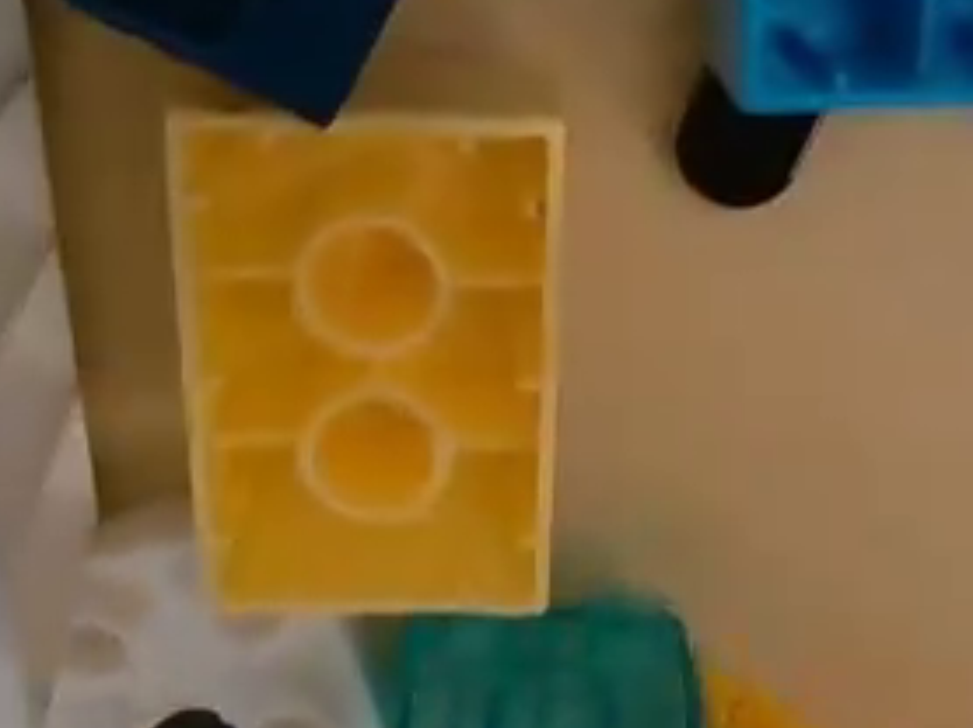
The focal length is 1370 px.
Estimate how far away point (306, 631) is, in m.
0.146
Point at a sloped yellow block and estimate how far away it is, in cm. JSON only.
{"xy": [365, 260], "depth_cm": 11.8}
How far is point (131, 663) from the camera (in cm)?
14.7
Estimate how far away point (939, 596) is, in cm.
16.3
